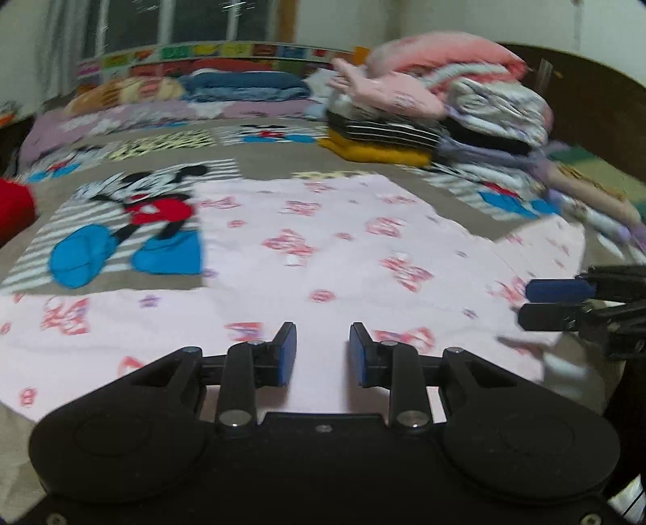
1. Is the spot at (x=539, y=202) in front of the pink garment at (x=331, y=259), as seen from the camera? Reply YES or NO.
NO
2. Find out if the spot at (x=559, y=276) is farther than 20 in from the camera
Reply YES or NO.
NO
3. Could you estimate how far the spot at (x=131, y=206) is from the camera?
Around 30.0 cm
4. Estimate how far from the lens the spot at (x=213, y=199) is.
Around 31.9 cm
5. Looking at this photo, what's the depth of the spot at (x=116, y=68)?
Around 105.0 cm
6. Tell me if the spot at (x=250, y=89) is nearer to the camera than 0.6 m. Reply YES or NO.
NO
